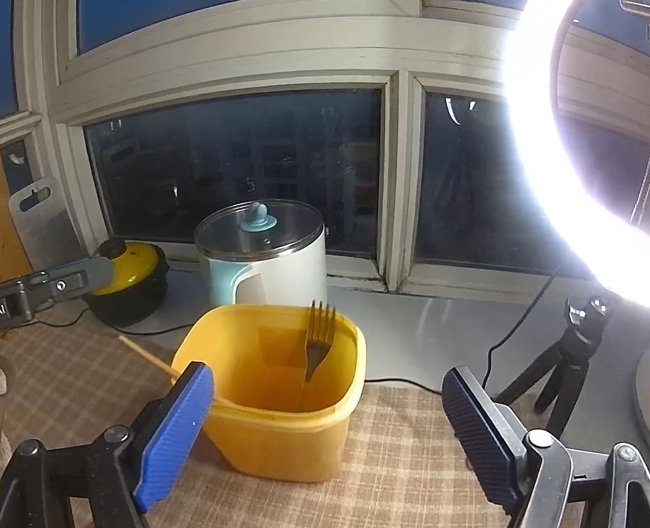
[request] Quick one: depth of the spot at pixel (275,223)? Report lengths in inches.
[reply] 16.8 inches
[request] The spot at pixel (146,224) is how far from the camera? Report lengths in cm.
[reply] 68.1 centimetres
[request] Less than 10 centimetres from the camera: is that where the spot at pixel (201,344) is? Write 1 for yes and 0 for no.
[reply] 0
